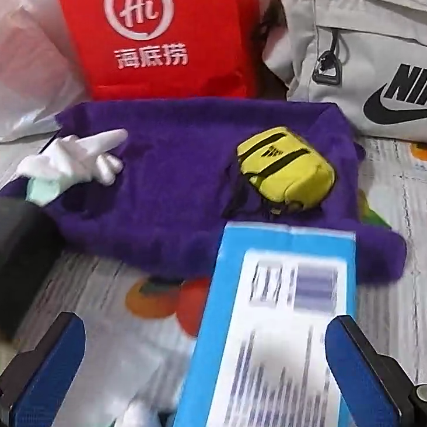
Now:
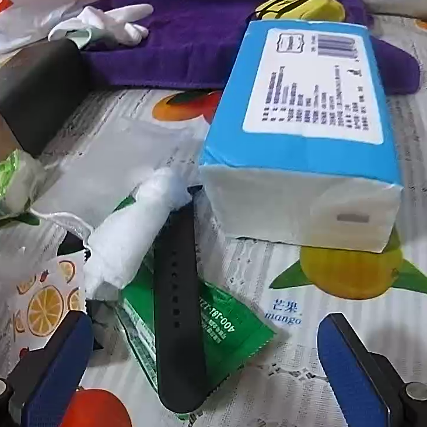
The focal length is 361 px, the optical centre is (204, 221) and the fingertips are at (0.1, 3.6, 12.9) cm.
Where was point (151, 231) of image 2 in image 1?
out of view
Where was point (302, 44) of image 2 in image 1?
[279, 286]
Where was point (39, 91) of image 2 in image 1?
[12, 266]
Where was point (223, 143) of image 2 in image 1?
out of view
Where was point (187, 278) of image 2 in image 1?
out of view
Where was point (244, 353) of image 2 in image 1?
out of view
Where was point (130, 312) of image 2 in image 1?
out of view
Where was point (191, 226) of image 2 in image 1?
out of view
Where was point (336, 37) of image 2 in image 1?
[318, 269]
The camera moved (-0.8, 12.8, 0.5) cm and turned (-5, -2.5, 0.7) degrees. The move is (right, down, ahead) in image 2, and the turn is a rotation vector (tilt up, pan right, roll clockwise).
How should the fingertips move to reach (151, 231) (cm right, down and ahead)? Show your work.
Same point in image 1: out of view, so can't triangulate
Depth: about 17.3 cm
Right of the camera = (x - centre x) * depth / focal length = (151 - 204) * 17.3 / 361 = -2.5 cm
Down from the camera = (y - centre y) * depth / focal length = (231 - 221) * 17.3 / 361 = 0.5 cm
From the fingertips = (right, down, depth) - fingertips = (-2.5, 0.5, 17.3) - (0.1, 3.6, 12.9) = (-2.6, -3.1, 4.4) cm
Would the fingertips close on that exact spot? no
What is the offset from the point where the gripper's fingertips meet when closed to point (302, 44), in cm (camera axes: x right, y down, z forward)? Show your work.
Same point in image 1: (279, 286)
Lens distortion: too large to triangulate
Depth: about 19.7 cm
Right of the camera: about 6.0 cm
Down from the camera: about -11.0 cm
From the fingertips = (right, down, depth) - fingertips = (6.0, -11.0, 19.7) - (0.1, 3.6, 12.9) = (5.9, -14.6, 6.8) cm
Would the fingertips close on that exact spot? no
